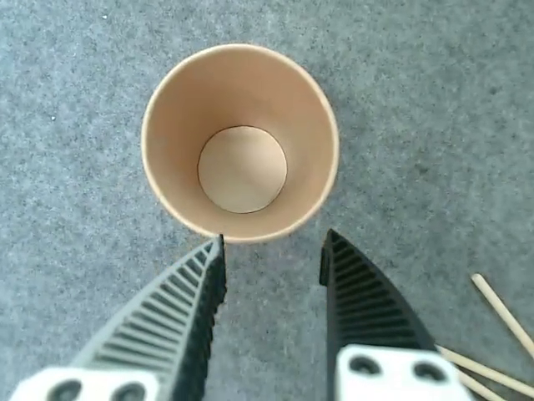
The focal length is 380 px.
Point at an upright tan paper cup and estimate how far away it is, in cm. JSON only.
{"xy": [240, 142], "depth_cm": 22.4}
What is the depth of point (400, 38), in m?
0.237
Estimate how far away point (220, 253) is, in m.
0.121
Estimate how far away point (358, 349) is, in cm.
8.0
